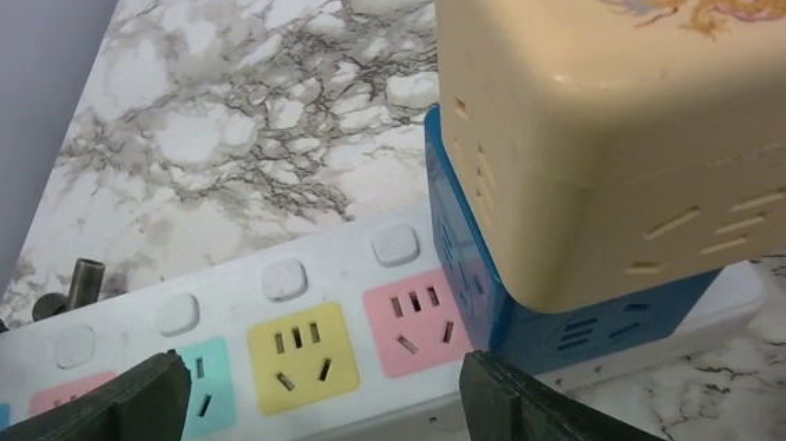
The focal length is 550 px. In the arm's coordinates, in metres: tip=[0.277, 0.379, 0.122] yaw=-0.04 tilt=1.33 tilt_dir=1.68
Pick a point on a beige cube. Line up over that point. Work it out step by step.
Beige cube: pixel (615, 89)
Where the gripper would land: (374, 388)
Offset right in the image ≈ 0.084 m
Offset up in the image ≈ 0.004 m
Image right, in the arm's axes = (cos(yaw), sin(yaw)) = (cos(-0.04), sin(-0.04)) = (0.999, -0.040)
Image up, in the arm's axes = (-sin(yaw), cos(yaw)) = (0.040, 0.999)
Move = offset right × image right + offset up × image up = 0.084 × (0.999, -0.040) + 0.004 × (0.040, 0.999) = (0.084, 0.001) m
New position = tip + move = (0.277, 0.379) + (0.084, 0.001) = (0.361, 0.380) m
Distance to move = √(0.084² + 0.001²) = 0.084 m
Lined up already (within 0.02 m)? 0.084 ≥ 0.02, so no
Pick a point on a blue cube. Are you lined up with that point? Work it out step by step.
Blue cube: pixel (541, 342)
Where the gripper would land: (374, 388)
Offset right in the image ≈ 0.053 m
Offset up in the image ≈ 0.004 m
Image right, in the arm's axes = (cos(yaw), sin(yaw)) = (cos(-0.04), sin(-0.04)) = (0.999, -0.040)
Image up, in the arm's axes = (-sin(yaw), cos(yaw)) = (0.040, 0.999)
Move = offset right × image right + offset up × image up = 0.053 × (0.999, -0.040) + 0.004 × (0.040, 0.999) = (0.053, 0.002) m
New position = tip + move = (0.277, 0.379) + (0.053, 0.002) = (0.330, 0.381) m
Distance to move = √(0.053² + 0.002²) = 0.053 m
Lined up (within 0.02 m)? 0.053 ≥ 0.02, so no
